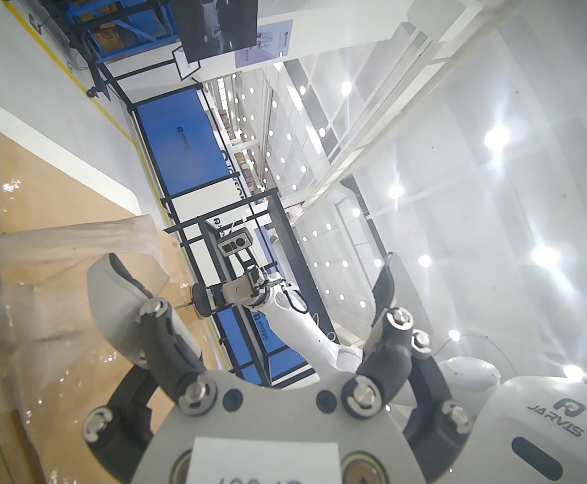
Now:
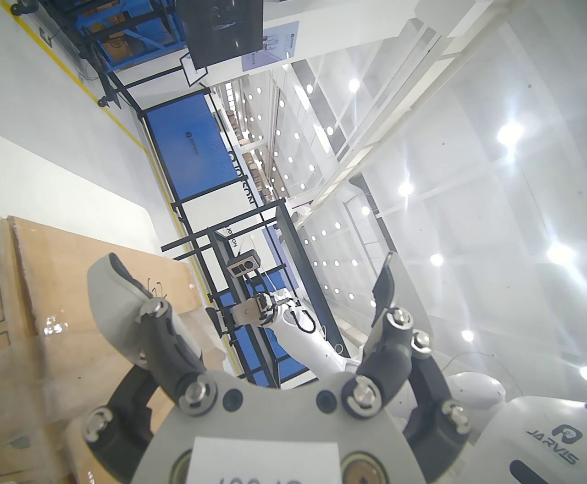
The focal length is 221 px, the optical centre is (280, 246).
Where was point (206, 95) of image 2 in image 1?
[199, 91]
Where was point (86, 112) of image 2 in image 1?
[74, 103]
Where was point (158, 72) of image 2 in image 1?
[150, 65]
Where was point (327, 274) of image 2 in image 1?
[318, 275]
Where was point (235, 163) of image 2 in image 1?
[227, 162]
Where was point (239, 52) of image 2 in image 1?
[232, 47]
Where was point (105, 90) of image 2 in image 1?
[95, 81]
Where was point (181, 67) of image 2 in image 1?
[174, 60]
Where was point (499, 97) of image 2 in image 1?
[486, 102]
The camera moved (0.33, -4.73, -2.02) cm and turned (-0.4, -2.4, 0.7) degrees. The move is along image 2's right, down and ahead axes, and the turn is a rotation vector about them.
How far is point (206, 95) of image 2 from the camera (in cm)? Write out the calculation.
Same point in image 1: (199, 91)
Lens distortion: small
Corrected for the turn = (199, 91) rotated by (0.4, 2.4, -0.7) degrees = (207, 92)
Shift in y = 92 − 95 = -3 px, too small to triangulate
Depth by eye ≈ 323.4 cm
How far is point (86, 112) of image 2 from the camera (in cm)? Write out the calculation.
Same point in image 1: (74, 103)
Lens distortion: too large to triangulate
Depth by eye ≈ 175.0 cm
